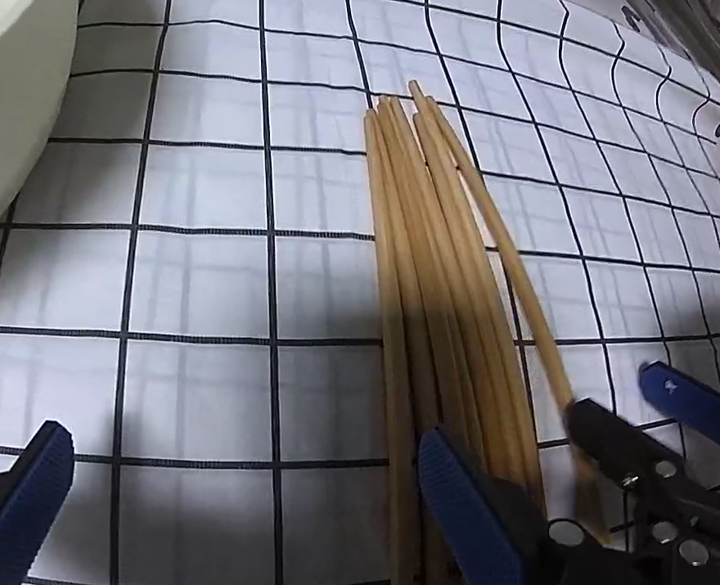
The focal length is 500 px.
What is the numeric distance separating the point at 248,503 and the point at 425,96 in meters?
0.191

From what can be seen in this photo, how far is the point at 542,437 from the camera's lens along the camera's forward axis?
17.2cm

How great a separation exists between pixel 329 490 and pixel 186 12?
0.219 metres

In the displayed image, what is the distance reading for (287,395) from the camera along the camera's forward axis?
15.1cm

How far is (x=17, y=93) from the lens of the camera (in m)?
0.105

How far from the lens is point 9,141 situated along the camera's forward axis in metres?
0.114

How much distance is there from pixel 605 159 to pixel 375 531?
0.228m

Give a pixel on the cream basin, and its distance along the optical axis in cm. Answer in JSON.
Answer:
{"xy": [2, 138], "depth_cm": 10.8}

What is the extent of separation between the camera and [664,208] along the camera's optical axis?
0.255 meters

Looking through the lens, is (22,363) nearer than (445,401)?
Yes

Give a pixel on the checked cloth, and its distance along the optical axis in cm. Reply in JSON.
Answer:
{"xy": [232, 138], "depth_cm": 18.3}

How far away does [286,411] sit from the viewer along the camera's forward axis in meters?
0.148

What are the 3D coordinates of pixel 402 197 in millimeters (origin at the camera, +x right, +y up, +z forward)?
(17, 36, 191)

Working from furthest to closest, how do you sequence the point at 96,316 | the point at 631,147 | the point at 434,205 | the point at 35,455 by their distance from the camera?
the point at 631,147, the point at 434,205, the point at 96,316, the point at 35,455

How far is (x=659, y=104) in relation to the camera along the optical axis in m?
0.304

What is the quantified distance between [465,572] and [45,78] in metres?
0.173

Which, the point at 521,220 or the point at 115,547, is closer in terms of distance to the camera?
the point at 115,547

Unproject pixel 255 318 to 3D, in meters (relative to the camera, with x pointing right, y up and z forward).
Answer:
(-0.033, -0.008, 0.157)

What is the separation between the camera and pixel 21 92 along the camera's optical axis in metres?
0.107
